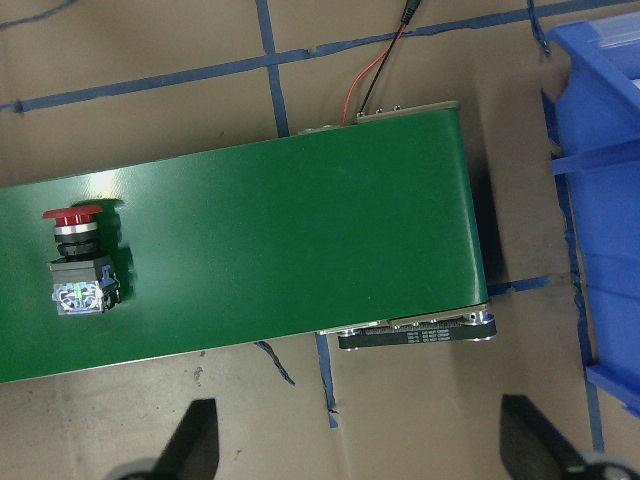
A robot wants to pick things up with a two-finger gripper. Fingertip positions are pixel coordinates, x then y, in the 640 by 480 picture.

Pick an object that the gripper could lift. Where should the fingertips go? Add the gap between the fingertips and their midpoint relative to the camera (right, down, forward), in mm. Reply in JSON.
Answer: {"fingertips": [[47, 266], [121, 251]], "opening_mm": 59, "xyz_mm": [-183, 17, 350]}

